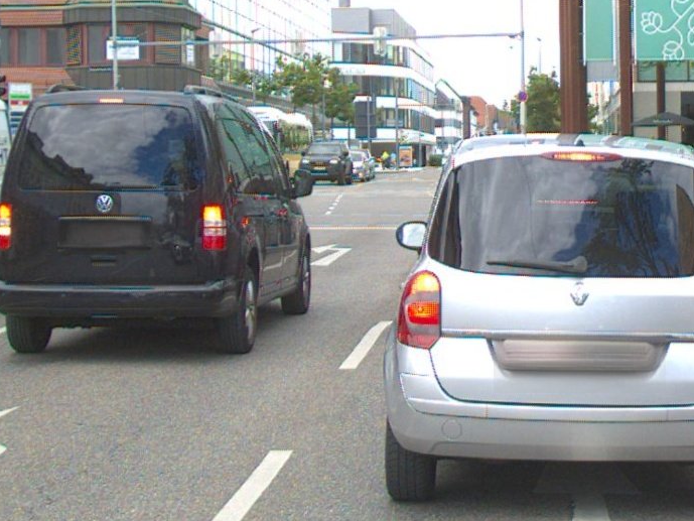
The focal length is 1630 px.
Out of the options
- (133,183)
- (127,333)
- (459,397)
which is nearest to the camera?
(459,397)

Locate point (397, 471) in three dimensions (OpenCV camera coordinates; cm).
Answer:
(25, 96, 792)

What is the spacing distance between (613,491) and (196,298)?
467cm

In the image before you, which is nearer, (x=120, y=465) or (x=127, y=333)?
(x=120, y=465)

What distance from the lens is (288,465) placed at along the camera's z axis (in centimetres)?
807

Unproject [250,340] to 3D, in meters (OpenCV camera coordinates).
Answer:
(-0.68, 0.54, 11.99)

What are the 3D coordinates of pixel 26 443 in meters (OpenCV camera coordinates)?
(-1.58, 0.86, 8.52)

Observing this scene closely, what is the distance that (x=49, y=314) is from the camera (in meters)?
11.3

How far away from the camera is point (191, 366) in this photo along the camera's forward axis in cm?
1156

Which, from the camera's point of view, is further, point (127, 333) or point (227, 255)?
point (127, 333)

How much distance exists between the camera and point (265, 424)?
919 centimetres

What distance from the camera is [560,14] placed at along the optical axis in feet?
254

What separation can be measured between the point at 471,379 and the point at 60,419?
3484 mm

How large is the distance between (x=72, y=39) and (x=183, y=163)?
65.1 m

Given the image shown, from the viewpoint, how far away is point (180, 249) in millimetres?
11241

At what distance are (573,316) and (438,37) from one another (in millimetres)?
58802

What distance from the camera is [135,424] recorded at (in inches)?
362

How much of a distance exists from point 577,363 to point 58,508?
7.55 feet

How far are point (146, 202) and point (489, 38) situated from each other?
5457 centimetres

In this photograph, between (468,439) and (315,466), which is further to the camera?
(315,466)

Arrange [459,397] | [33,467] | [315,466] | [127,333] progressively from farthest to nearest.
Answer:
1. [127,333]
2. [33,467]
3. [315,466]
4. [459,397]

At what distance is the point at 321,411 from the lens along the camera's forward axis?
9.54m

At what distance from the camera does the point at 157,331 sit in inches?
474
